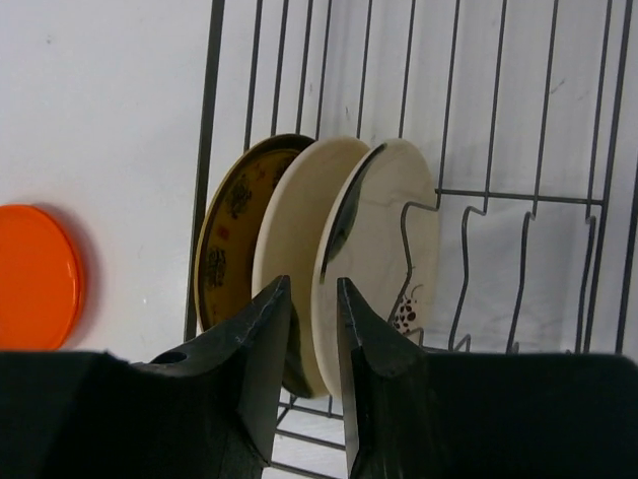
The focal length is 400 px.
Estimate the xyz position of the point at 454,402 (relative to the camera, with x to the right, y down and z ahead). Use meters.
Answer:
(0.012, 0.015, 0.036)

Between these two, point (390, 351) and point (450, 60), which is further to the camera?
point (450, 60)

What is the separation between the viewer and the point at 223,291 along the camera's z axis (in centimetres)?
20.9

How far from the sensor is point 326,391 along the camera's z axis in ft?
0.684

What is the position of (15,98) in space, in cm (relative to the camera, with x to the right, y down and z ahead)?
(-30.7, -14.2, 40.4)

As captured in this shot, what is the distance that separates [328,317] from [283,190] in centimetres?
6.0

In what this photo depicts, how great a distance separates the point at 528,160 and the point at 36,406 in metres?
0.301

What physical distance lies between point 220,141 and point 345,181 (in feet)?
0.580

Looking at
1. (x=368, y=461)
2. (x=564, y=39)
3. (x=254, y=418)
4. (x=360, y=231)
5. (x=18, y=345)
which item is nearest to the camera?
(x=368, y=461)

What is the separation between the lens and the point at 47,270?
385mm

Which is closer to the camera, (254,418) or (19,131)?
(254,418)

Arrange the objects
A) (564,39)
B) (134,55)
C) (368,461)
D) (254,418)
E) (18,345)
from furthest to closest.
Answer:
(18,345)
(134,55)
(564,39)
(254,418)
(368,461)

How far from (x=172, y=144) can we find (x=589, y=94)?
325mm

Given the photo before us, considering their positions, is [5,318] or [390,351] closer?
[390,351]

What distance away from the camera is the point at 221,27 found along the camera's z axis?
0.339 m

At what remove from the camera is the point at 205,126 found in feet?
1.127

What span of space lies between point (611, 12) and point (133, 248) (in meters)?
0.411

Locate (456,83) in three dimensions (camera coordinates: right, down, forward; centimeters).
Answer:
(10.0, -11.3, 28.5)

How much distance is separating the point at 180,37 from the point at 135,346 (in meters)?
0.280

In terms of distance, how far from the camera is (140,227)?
0.363 meters

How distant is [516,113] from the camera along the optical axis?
0.274m

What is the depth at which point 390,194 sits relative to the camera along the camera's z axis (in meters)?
0.208

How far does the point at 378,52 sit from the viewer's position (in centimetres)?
30.1
